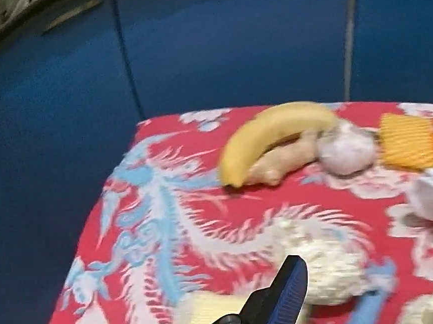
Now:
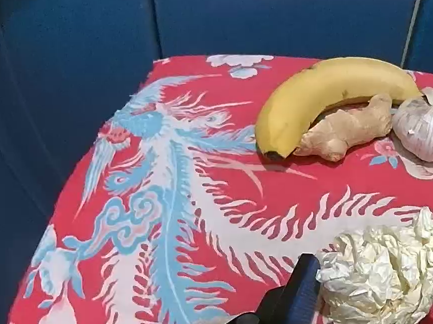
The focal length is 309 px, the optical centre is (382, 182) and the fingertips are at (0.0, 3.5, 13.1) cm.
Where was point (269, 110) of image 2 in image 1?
[224, 155]
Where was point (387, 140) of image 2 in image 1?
[315, 164]
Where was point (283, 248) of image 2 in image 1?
[241, 248]
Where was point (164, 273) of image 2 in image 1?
[165, 274]
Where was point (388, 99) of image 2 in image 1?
[313, 132]
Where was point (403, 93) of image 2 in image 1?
[326, 125]
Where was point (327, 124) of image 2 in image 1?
[265, 159]
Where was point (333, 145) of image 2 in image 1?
[271, 174]
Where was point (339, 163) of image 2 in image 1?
[278, 186]
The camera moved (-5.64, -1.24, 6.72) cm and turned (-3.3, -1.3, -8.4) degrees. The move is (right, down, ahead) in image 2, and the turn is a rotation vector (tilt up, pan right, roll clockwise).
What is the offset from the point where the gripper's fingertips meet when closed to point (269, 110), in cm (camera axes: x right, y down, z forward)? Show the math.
In image 1: (224, 155)
Lens distortion: too large to triangulate
Estimated depth: about 18.0 cm
Right of the camera: about -7.0 cm
Down from the camera: about -4.5 cm
Offset = (right, down, depth) - fingertips = (-7.0, -4.5, 18.0) - (0.0, 3.5, 13.1) = (-7.0, -8.0, 4.9) cm
Between the fingers? no
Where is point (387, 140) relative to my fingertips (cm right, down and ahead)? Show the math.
In image 1: (315, 164)
Lens distortion: small
Without the rotation = (315, 164) rotated by (3.3, 1.3, 8.4) degrees = (327, 137)
Shift in x = 327 - 387 = -60 px
Pixels from centre = 327 - 382 = -55 px
Depth = (focal length * move right - pixels from centre * move ahead) / shift = (309 * (-5.64) - (-55) * 6.72) / (-60) = (-1742.76 - (-369.6)) / (-60) = -1373.16 / (-60) = 22.9 cm
Right of the camera = (x - centre x) * depth / focal length = (387 - 382) * 22.9 / 309 = 0.4 cm
Down from the camera = (y - centre y) * depth / focal length = (140 - 182) * 22.9 / 309 = -3.1 cm
Offset = (right, down, depth) - fingertips = (0.4, -3.1, 22.9) - (0.0, 3.5, 13.1) = (0.4, -6.6, 9.8) cm
Between the fingers? no
